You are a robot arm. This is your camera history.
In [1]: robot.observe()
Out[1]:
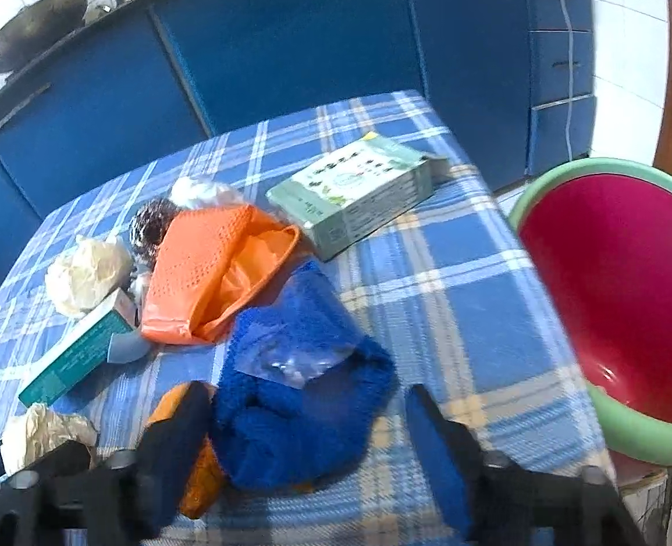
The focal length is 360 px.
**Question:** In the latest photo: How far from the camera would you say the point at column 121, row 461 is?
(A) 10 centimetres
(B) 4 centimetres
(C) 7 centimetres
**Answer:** (C) 7 centimetres

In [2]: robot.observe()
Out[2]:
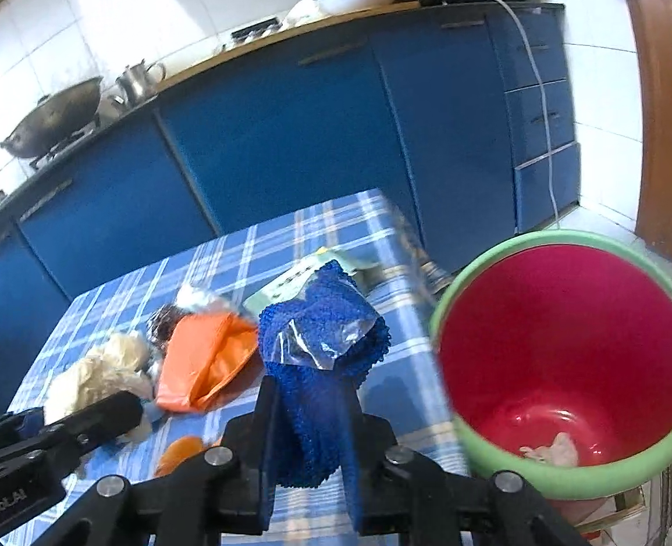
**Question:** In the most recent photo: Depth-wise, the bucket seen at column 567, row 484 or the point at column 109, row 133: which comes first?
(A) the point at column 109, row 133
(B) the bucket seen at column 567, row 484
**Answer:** (B) the bucket seen at column 567, row 484

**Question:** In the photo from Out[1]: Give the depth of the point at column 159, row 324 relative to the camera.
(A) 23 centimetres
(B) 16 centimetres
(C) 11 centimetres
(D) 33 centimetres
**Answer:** (B) 16 centimetres

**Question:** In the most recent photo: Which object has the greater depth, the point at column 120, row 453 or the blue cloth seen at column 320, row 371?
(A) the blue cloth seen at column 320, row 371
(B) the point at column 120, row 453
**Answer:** (B) the point at column 120, row 453

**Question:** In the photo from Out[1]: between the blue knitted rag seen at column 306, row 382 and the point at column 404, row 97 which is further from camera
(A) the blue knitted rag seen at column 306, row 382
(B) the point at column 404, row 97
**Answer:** (B) the point at column 404, row 97

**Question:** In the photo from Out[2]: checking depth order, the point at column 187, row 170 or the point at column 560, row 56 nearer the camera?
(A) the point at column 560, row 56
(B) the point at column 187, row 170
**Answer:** (B) the point at column 187, row 170

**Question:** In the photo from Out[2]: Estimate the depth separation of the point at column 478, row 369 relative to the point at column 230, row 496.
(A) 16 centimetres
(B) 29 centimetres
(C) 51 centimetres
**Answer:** (B) 29 centimetres

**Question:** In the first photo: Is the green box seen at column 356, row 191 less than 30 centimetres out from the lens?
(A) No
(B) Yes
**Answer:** (B) Yes

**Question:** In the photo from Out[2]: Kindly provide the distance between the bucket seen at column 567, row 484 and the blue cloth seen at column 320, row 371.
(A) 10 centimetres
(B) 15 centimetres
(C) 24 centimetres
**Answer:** (B) 15 centimetres

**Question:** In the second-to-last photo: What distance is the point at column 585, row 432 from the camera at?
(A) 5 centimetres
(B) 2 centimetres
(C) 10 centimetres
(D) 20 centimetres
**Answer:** (C) 10 centimetres

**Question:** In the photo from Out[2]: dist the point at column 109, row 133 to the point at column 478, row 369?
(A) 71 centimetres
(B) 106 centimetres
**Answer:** (A) 71 centimetres

